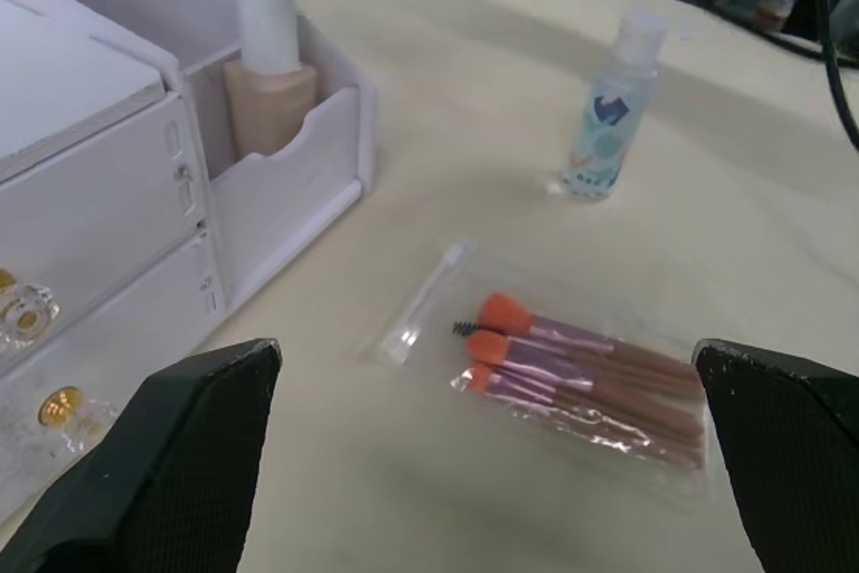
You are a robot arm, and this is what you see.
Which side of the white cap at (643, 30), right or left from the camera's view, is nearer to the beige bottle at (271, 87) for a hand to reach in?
left
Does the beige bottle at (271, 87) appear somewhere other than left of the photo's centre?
no
